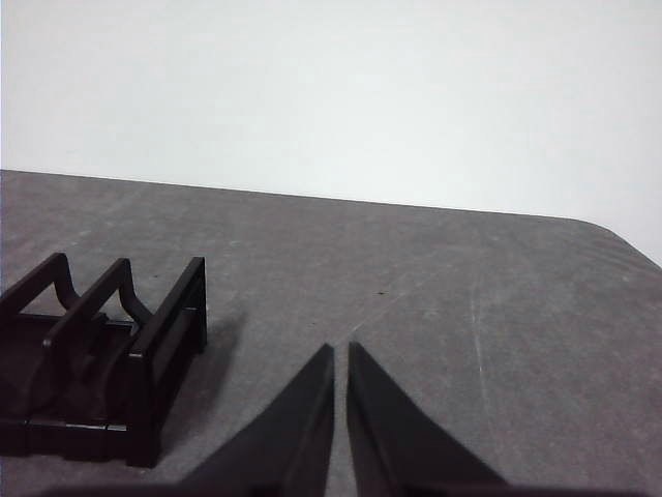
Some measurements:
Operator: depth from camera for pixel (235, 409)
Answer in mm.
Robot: 313 millimeters.
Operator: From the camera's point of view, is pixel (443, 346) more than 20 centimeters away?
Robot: Yes.
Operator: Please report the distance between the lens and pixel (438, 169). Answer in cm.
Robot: 71.8 centimeters.
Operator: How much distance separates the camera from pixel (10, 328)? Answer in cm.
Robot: 34.7 centimeters.
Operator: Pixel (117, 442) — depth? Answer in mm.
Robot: 263 millimeters.
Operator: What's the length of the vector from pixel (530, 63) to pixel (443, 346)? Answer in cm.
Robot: 46.2 centimeters.
